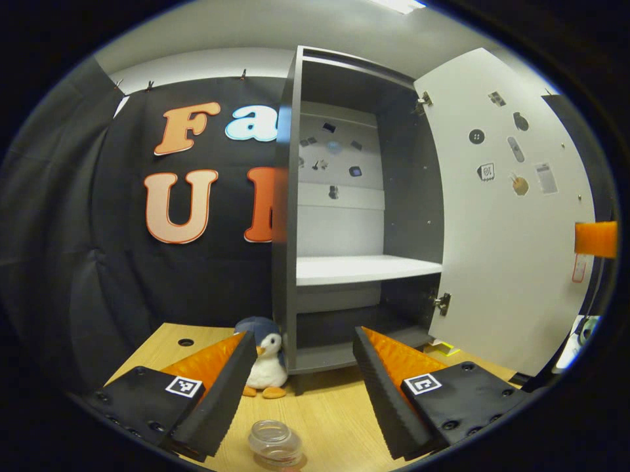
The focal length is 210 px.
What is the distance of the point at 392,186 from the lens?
641 mm

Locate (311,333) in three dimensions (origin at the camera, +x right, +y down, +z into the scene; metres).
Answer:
(-0.007, 0.274, 0.476)

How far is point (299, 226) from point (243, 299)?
39.3cm

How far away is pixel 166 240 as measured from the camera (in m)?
0.654

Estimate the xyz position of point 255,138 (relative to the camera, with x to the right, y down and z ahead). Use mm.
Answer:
(-235, -447, 750)

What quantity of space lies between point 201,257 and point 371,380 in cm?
75.0

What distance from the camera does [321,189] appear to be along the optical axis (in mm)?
634

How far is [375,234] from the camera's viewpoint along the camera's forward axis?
0.688 m

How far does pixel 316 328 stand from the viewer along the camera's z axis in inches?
19.82

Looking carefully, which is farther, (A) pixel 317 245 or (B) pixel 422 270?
(A) pixel 317 245

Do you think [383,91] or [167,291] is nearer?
[383,91]

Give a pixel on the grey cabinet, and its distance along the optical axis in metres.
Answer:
(355,216), 0.666 metres

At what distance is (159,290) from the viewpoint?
2.122 feet

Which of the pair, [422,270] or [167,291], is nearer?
[422,270]

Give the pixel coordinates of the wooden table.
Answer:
(329, 413)

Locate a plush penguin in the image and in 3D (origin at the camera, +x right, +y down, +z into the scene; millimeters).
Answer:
[266, 364], at (-100, 310, 366)

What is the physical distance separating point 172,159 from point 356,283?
2.812 ft

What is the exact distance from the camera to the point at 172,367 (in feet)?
0.236

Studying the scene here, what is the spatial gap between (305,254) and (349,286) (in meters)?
0.176

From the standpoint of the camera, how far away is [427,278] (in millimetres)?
461
